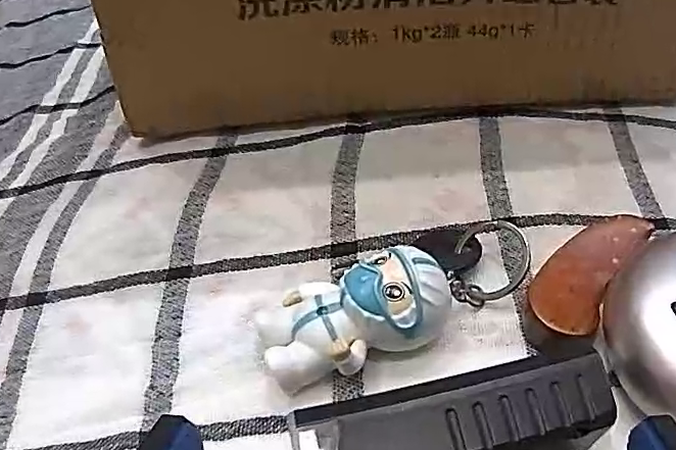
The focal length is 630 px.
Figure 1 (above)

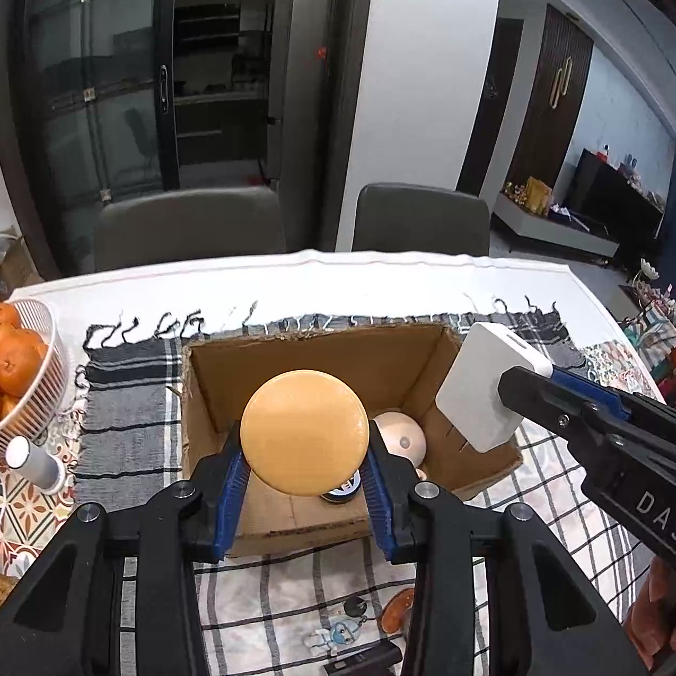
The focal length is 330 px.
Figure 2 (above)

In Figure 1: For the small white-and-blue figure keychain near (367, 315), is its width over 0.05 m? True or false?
false
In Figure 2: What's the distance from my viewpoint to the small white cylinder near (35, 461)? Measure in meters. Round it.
Its depth is about 0.24 m.
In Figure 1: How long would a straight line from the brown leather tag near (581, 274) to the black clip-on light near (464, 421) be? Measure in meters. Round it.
Straight line: 0.07 m.
